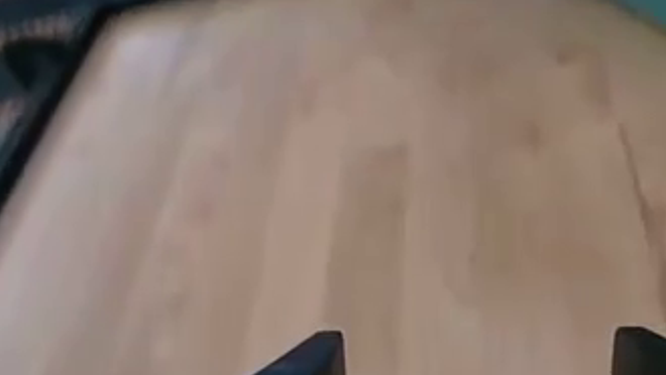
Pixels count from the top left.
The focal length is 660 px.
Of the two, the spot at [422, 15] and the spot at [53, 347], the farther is the spot at [422, 15].
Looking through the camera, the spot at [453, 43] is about 52.1cm away.
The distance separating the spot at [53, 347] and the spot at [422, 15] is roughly 37.9cm.
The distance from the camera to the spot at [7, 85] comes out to 280.6cm.
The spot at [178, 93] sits 60.8cm from the camera.
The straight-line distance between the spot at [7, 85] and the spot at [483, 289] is 283.6cm.
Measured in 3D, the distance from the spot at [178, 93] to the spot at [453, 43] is 24.7cm.
